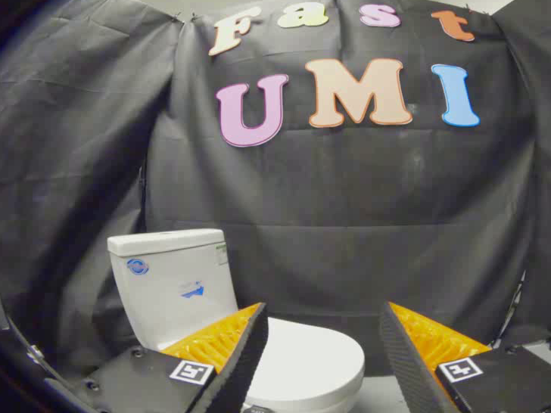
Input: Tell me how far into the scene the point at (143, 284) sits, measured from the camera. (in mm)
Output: 533 mm
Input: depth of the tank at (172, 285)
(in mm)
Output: 604 mm
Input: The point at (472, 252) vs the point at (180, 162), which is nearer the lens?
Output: the point at (472, 252)
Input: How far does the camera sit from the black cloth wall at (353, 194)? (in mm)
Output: 760 mm
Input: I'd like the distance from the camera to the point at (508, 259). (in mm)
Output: 571 mm
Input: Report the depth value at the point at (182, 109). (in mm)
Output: 958 mm
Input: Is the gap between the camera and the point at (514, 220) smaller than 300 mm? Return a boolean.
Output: false
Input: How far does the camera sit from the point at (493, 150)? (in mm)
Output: 594 mm
